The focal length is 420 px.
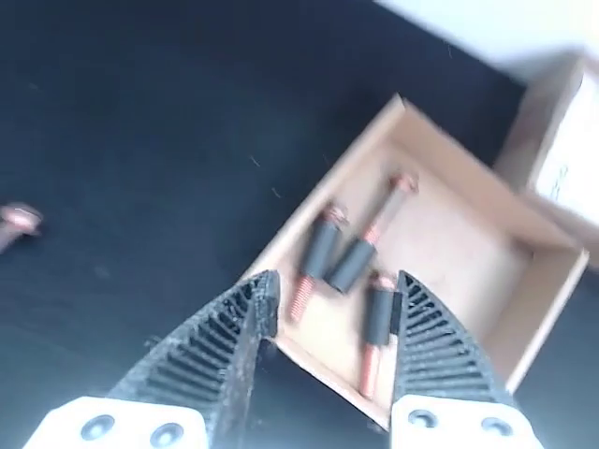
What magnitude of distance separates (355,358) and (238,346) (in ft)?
0.622

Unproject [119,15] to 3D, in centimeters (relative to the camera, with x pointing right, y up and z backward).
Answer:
(-12.6, 14.7, -30.7)

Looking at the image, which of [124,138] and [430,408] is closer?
[430,408]

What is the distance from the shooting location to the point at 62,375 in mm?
253

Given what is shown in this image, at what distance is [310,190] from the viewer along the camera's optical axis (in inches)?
11.85

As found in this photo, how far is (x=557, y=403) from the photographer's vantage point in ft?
0.954

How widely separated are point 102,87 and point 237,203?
123 mm

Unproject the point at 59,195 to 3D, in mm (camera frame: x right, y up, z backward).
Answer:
(-152, 15, -275)

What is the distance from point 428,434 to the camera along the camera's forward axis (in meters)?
0.074

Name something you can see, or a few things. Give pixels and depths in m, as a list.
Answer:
- cardboard box [459,253]: 0.298 m

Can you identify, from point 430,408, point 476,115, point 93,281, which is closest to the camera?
point 430,408

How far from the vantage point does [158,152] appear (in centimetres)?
29.1

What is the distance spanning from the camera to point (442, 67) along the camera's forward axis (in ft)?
1.102

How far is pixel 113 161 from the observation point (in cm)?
28.6

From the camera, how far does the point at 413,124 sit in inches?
10.88

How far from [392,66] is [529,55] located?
9.9 cm

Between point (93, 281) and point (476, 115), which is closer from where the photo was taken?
point (93, 281)

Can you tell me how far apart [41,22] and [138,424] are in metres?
0.320
